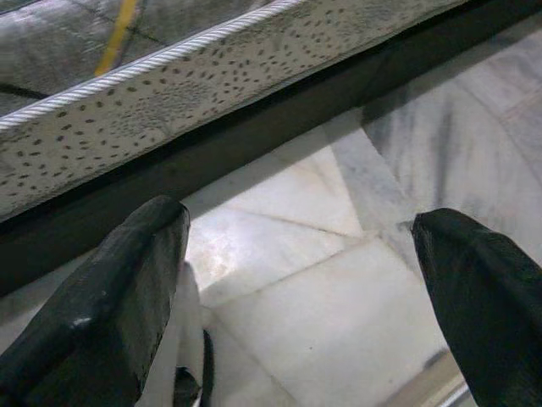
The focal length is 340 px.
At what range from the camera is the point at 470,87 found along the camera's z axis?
2.618ft

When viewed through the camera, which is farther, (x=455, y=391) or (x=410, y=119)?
(x=410, y=119)

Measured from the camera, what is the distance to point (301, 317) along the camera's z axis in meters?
0.596

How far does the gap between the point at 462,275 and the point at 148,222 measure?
0.231 ft

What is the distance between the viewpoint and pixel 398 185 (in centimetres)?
68.9

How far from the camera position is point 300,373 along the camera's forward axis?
572 millimetres

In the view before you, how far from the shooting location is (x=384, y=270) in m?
0.633

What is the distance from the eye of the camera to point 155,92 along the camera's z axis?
0.322 metres

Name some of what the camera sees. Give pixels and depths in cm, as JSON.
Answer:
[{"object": "marble floor", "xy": [312, 297], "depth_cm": 60.7}]

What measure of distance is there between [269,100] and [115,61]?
230mm

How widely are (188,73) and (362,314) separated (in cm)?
49.1

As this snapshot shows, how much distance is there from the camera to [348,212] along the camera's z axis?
2.158 ft

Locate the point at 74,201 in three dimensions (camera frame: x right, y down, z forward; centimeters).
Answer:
(-23.6, 0.2, 40.9)

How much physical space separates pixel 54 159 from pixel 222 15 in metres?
0.206

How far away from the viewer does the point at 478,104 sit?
786 millimetres

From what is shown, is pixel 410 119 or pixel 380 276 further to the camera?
pixel 410 119

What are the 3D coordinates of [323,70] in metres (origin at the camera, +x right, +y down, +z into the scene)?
(0.072, -0.183, 0.487)

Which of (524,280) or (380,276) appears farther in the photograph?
(380,276)
